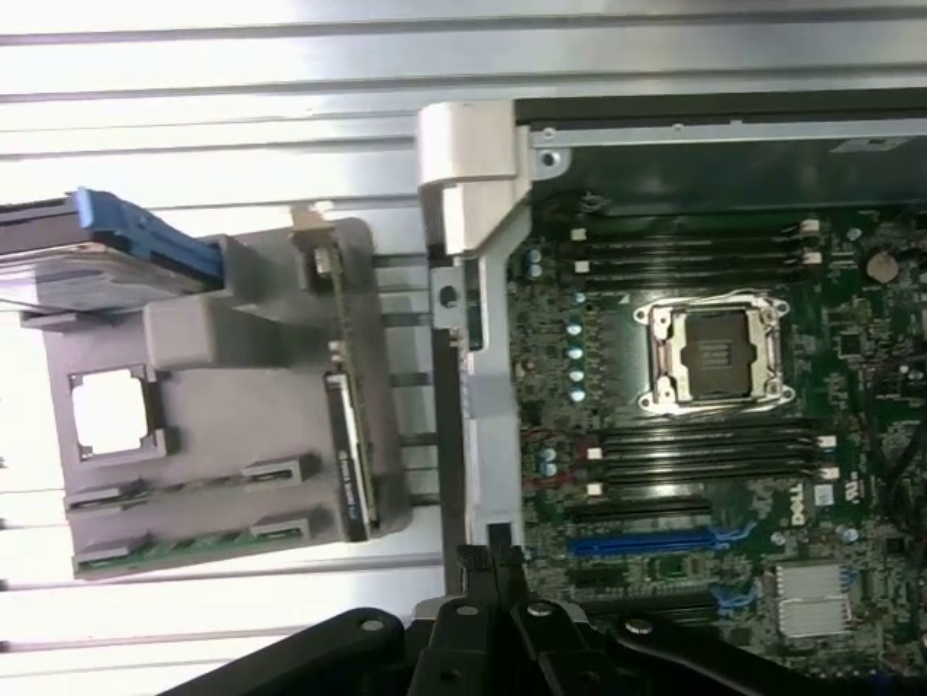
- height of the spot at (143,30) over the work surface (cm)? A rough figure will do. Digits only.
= 0
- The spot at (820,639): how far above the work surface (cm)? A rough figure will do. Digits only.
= 2
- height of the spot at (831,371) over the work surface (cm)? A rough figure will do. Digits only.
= 2
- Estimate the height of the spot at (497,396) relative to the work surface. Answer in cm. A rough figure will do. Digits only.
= 16
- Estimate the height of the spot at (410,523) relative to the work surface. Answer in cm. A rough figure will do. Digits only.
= 0
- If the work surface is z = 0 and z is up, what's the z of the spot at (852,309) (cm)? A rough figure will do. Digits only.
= 2
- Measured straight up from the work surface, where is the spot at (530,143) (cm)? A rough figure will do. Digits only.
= 17
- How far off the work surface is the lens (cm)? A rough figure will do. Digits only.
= 38
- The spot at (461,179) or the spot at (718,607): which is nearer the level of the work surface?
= spot at (718,607)
